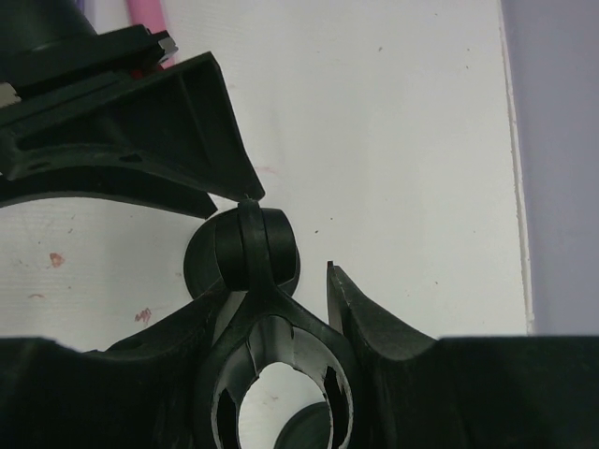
Determine whether the surface at (195, 263) is positioned at a distance of less than 61 cm from the camera.

Yes.

If I'm looking through this camera, how far away is the surface at (146, 354)? Measure in centimetres. A rough figure will do. Answer in a sentence.

It's about 7 cm away.

Let me know the depth of the surface at (546, 158). Measure in centimetres. A rough figure will do. Tell me briefly.

About 48 cm from the camera.

Where along the depth axis is the surface at (13, 328), counting from the camera? Measure in centimetres. A rough figure will do. Answer in a sentence.

It's 32 cm away.

